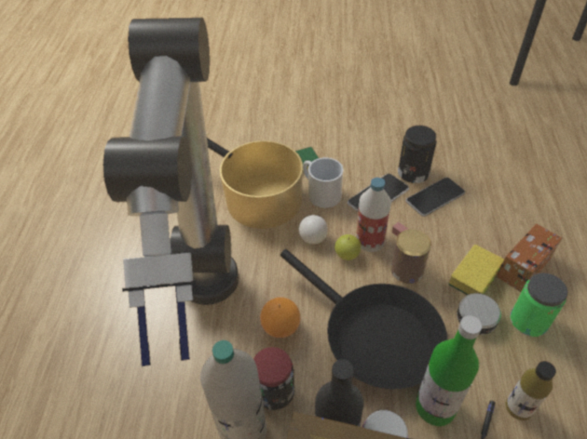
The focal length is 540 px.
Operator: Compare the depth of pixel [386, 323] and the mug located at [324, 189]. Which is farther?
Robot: The mug located at [324, 189].
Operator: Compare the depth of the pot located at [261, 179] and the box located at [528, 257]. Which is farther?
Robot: The pot.
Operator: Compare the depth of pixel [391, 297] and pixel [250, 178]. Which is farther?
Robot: Pixel [250, 178].
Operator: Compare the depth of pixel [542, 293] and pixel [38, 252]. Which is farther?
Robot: Pixel [38, 252].
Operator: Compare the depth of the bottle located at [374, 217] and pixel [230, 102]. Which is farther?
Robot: Pixel [230, 102].
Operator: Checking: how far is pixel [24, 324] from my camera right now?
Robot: 1.167 m.
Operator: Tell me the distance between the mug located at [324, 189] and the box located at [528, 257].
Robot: 0.485 m.
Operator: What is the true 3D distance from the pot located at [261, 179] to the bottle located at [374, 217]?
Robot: 0.383 m.
